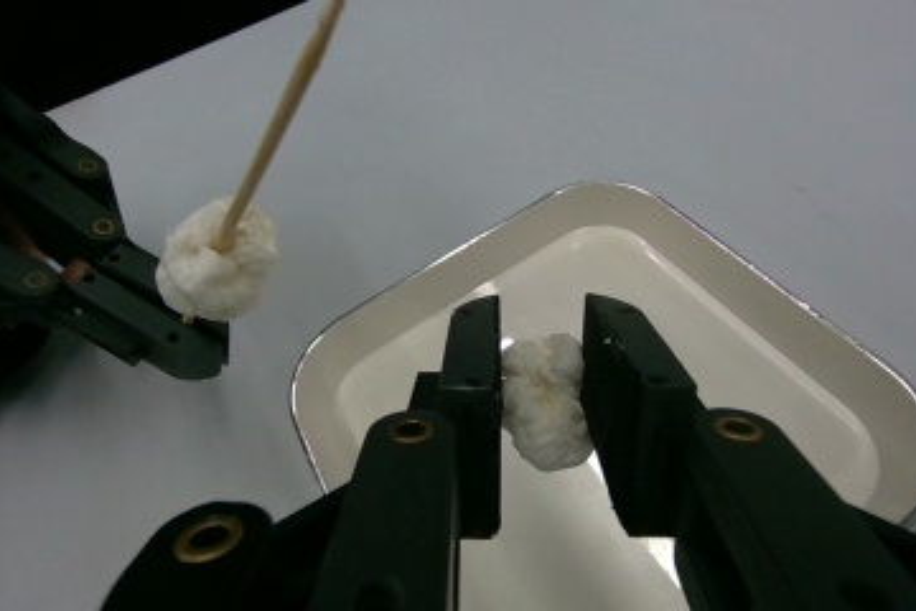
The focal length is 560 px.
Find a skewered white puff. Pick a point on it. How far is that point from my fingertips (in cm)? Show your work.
Where the fingertips would meet: at (538, 337), depth: about 11.2 cm
Skewered white puff: at (543, 362), depth: about 9.3 cm
Forward = object depth - fingertip depth = 9.3 - 11.2 = -1.9 cm
Right of the fingertips: about -0.1 cm
Down from the fingertips: about 0.3 cm
Straight-line distance = sqrt(forward^2 + right^2 + down^2) = sqrt((-1.9)^2 + (-0.1)^2 + 0.3^2) = 1.9 cm
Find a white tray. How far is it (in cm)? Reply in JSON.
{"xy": [601, 240], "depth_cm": 21.9}
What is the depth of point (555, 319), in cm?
20.1
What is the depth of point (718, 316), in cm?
18.7
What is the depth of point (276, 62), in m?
0.37
